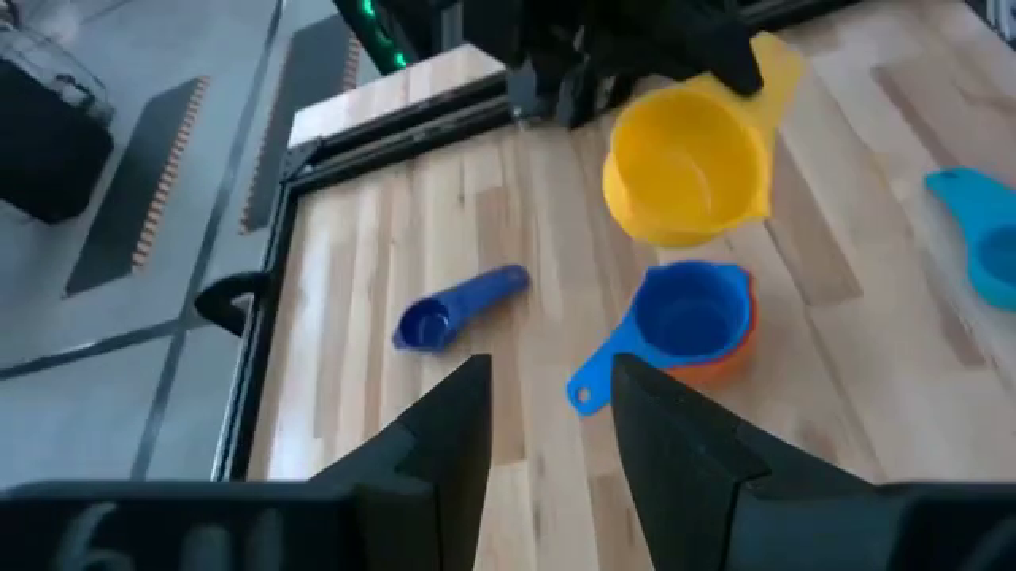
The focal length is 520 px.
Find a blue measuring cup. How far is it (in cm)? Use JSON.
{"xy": [978, 199], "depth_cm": 35.3}
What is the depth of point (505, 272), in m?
0.48
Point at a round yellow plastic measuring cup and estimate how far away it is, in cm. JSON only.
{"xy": [689, 157], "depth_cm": 24.3}
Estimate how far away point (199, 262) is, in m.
2.19
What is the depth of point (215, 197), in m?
2.40
